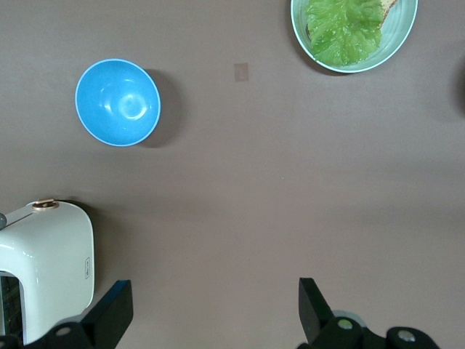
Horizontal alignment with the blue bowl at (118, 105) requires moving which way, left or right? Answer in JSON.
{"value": "left"}

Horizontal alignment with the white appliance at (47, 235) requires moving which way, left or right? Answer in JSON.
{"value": "left"}

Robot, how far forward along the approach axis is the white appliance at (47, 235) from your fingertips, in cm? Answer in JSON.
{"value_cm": 25.8}

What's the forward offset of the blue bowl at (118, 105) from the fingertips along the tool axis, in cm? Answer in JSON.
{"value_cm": 34.1}

